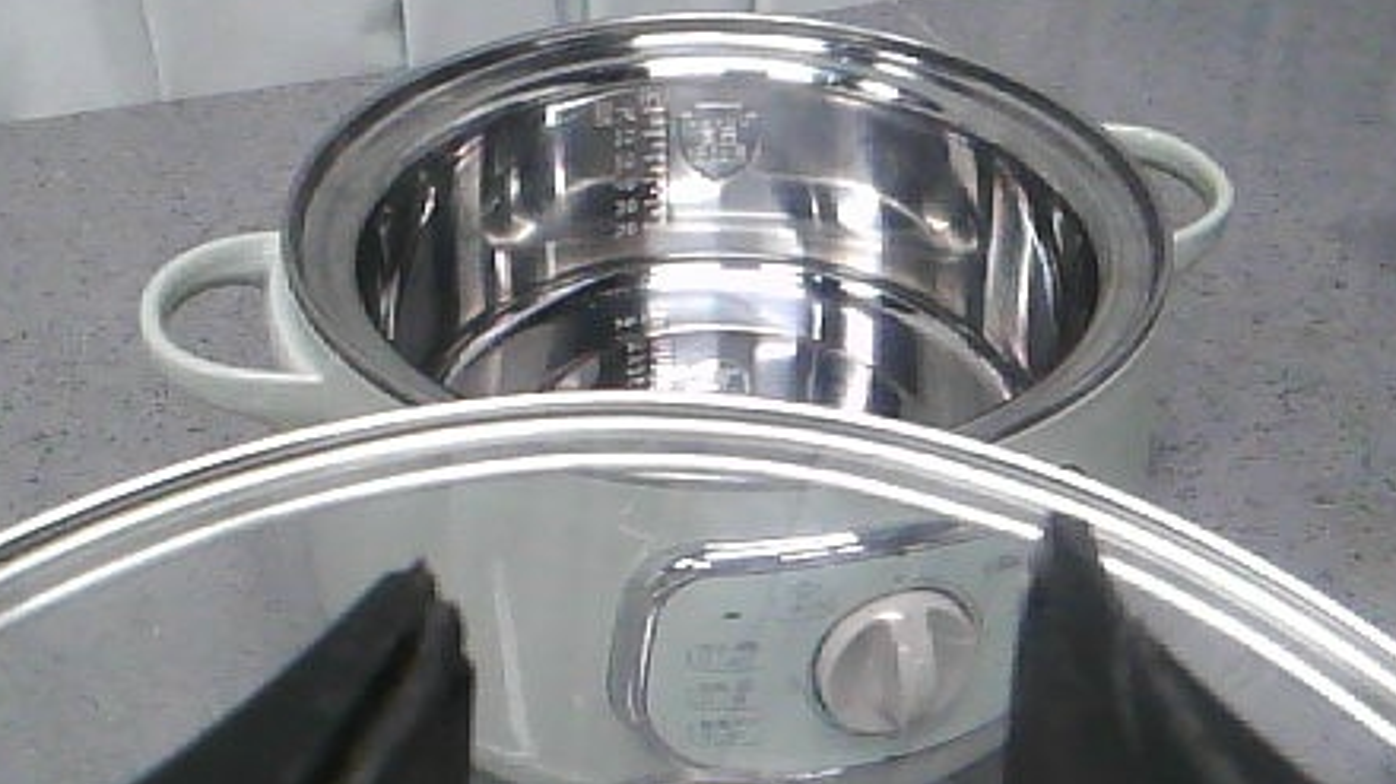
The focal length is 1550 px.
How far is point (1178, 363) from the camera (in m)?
0.597
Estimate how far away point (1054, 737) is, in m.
0.114
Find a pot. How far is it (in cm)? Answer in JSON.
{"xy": [804, 211], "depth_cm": 52.6}
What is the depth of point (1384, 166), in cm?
73.5
